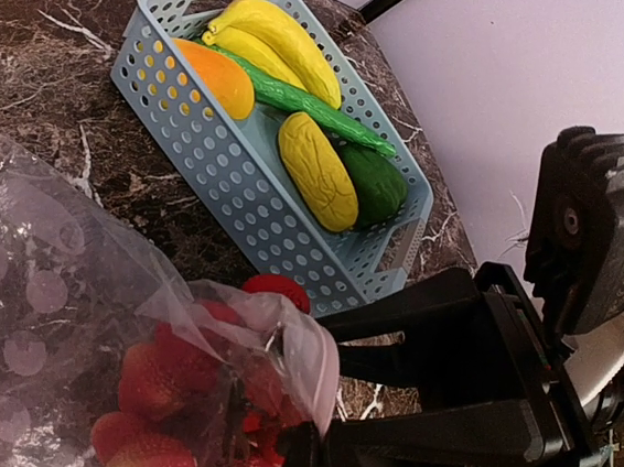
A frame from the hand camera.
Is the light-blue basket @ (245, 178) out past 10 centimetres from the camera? yes
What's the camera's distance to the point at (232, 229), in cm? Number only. 28.7
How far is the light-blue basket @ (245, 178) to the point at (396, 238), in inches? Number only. 6.7
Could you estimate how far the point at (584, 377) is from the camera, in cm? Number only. 11.7
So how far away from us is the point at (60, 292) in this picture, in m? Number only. 0.178
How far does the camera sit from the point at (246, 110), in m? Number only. 0.316
